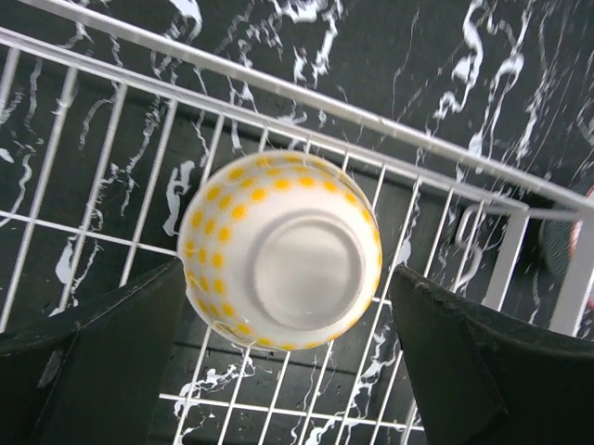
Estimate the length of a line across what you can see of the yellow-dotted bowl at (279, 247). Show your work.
True size ≈ 10.3 cm
Edges: (259, 153), (300, 348)
Apparent size = √((300 - 259)² + (348 - 153)²) = 199 px
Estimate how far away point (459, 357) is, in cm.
8.6
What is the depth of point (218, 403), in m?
0.262
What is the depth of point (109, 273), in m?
0.240
